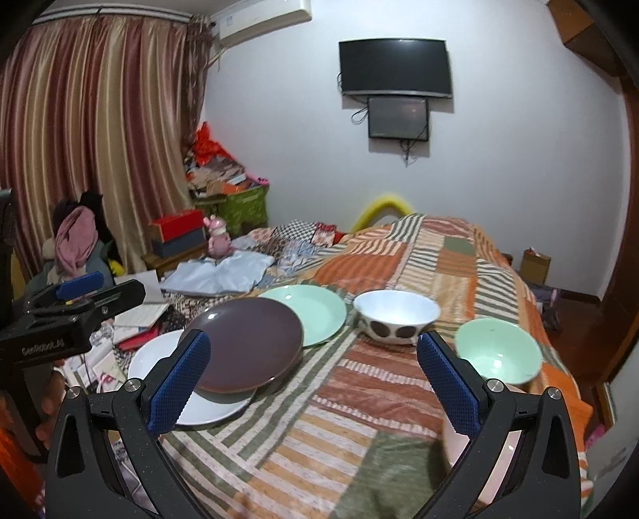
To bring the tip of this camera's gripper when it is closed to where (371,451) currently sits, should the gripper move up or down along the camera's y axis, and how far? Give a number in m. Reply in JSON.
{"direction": "down", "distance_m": 0.153}

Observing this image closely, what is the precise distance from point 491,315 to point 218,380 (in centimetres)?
53.4

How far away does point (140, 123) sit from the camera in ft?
4.137

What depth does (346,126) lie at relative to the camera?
1.517 m

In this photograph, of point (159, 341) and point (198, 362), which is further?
point (159, 341)

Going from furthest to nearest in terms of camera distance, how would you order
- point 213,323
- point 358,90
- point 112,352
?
point 358,90, point 112,352, point 213,323

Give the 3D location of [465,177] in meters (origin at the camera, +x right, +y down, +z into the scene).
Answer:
(1.000, -0.572, 1.316)

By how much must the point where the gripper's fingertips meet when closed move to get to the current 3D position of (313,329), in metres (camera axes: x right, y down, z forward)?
(0.001, 0.072, 0.281)

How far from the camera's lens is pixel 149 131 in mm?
1351

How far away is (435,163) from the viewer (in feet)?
4.498

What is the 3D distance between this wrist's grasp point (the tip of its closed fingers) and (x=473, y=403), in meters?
0.088

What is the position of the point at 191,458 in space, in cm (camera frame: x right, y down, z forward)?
(-12.8, 20.6, 17.8)

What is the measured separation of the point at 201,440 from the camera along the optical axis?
202 mm

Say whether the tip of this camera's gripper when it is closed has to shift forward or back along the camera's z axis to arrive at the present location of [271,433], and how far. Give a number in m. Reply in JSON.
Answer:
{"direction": "forward", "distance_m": 0.094}

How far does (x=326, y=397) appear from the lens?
0.874ft

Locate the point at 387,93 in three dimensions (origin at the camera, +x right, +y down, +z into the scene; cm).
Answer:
(48.1, -109.1, 124.2)

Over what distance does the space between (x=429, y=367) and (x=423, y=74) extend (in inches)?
66.97

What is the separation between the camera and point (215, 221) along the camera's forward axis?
1.140 meters

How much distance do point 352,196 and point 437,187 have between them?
61.8 cm

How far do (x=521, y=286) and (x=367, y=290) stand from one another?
1.484 feet

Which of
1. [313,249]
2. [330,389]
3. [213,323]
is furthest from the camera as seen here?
[313,249]

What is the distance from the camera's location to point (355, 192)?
5.589 feet

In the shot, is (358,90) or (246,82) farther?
(246,82)

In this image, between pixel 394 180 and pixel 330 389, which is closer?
pixel 330 389

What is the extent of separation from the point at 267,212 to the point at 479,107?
186.8cm

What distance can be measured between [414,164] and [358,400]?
5.156ft

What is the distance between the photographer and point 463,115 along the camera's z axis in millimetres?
1140
